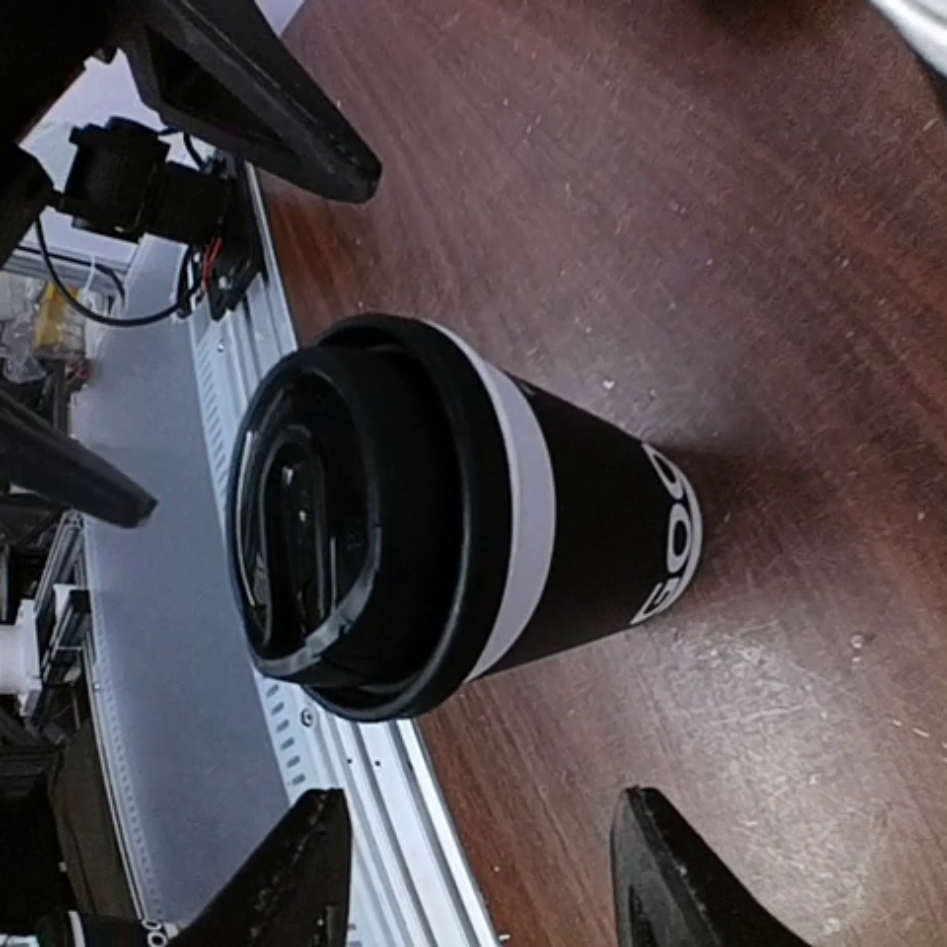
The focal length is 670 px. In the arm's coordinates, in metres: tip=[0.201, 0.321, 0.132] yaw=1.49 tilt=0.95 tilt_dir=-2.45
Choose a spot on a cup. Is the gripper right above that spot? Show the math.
Cup: pixel (444, 527)
Where the gripper would land: (771, 707)
Error right in the picture ≈ -0.012 m
Error up in the picture ≈ 0.049 m
Picture right, in the arm's axes = (cos(yaw), sin(yaw)) = (cos(1.49), sin(1.49)) = (0.081, 0.997)
Picture up, in the arm's axes = (-sin(yaw), cos(yaw)) = (-0.997, 0.081)
Move = error right * picture right + error up * picture up = -0.012 * (0.081, 0.997) + 0.049 * (-0.997, 0.081) = (-0.050, -0.008) m
New position = tip + move = (0.201, 0.321) + (-0.050, -0.008) = (0.151, 0.313) m
Distance to move = sqrt((-0.050)^2 + (-0.008)^2) = 0.051 m
Lined up (within 0.02 m)? 0.051 >= 0.02, so no
